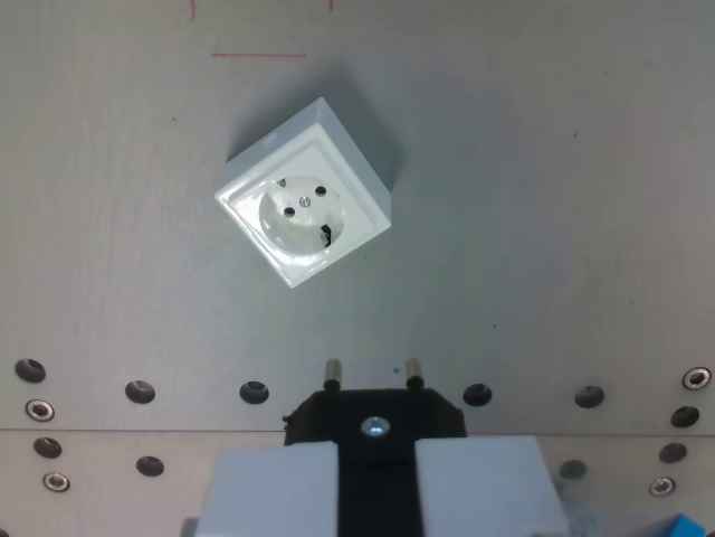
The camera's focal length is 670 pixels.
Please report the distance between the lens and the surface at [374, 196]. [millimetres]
320
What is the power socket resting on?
A grey metal surface
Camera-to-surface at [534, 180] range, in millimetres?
363
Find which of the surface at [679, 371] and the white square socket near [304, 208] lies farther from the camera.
surface at [679, 371]
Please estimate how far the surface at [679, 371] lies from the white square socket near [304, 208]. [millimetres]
261
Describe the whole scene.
A white square power socket sits at an angle on a grey metal surface with a few thin red lines near the top. At the bottom, a black piece with two metal pins is held between two pale gripper fingers. Round holes and screws run along the lower part of the surface, and a bit of something blue shows in the bottom right corner.
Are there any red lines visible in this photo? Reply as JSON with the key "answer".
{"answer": "yes"}
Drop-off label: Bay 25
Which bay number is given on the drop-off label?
The label gives bay 25.
